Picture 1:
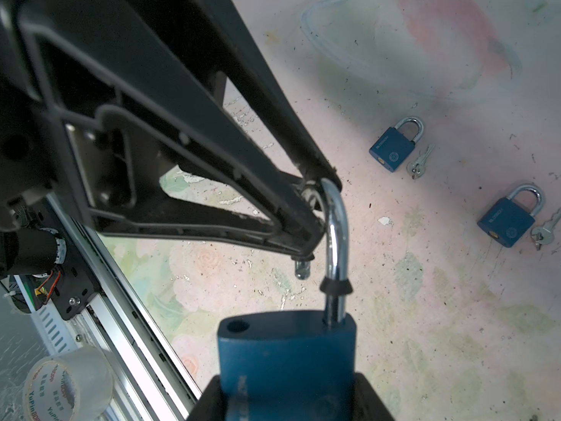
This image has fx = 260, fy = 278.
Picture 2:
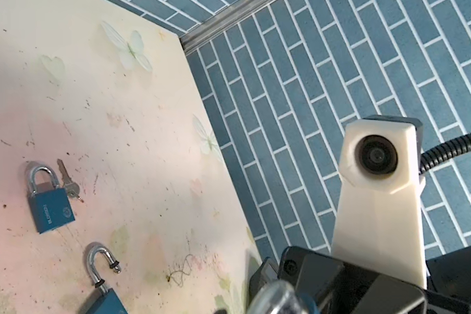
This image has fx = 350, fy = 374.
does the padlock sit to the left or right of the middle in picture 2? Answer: left
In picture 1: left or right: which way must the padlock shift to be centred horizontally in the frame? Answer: left
